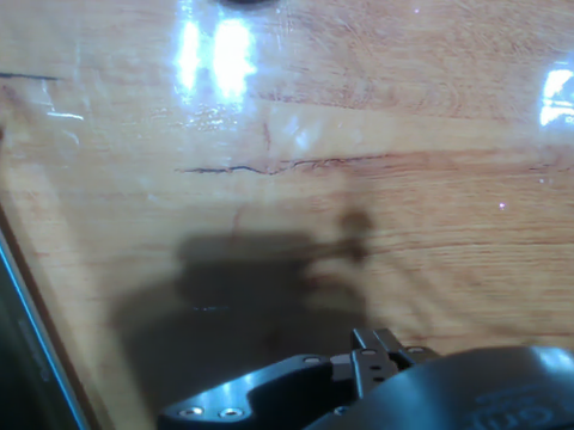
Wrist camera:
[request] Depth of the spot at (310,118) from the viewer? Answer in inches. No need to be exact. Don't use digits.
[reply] sixteen inches
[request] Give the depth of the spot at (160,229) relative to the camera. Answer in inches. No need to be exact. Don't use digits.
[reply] sixteen inches
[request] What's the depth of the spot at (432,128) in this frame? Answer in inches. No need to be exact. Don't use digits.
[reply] seventeen inches
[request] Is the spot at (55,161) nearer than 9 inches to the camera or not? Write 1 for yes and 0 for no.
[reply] 0
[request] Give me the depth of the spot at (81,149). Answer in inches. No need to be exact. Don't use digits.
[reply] fifteen inches
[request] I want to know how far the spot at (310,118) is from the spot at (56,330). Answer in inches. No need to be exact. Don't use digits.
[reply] ten inches
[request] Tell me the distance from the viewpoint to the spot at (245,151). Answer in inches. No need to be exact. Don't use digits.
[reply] sixteen inches
